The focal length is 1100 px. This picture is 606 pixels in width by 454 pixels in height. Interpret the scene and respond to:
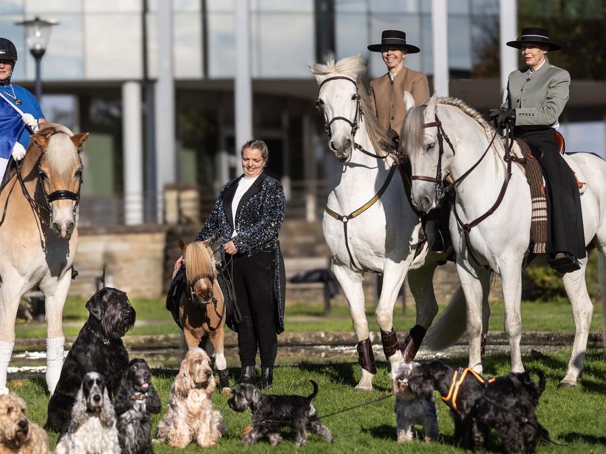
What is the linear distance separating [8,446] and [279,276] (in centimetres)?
410

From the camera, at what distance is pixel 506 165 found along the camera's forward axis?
9.77m

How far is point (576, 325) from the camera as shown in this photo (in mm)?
10634

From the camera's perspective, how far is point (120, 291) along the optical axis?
27.3 ft

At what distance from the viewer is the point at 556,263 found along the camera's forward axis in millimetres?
9967

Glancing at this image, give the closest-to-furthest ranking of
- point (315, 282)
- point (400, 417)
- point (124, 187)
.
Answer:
point (400, 417)
point (315, 282)
point (124, 187)

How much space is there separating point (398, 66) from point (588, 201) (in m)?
2.25

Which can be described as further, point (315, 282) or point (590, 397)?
point (315, 282)

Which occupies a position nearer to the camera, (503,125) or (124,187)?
(503,125)

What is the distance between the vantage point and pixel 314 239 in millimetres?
29618

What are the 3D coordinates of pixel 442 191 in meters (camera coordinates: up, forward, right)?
(0.31, 9.44, 1.19)

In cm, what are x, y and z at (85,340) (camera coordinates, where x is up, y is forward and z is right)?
(-86, 824, -164)

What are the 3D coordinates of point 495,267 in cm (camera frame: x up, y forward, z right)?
(-35, 960, 167)

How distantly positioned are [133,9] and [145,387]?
25525 millimetres

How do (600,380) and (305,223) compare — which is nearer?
(600,380)

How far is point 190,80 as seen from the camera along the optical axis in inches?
1266

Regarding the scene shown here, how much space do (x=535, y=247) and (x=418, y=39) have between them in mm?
22891

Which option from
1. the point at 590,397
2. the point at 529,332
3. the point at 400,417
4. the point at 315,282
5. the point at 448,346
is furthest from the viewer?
the point at 315,282

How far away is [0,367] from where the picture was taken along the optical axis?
962cm

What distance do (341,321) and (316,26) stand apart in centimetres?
1442

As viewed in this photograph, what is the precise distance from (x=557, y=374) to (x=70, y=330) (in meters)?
9.59

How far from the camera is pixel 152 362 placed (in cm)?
1391

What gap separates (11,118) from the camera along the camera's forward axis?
10.4 meters
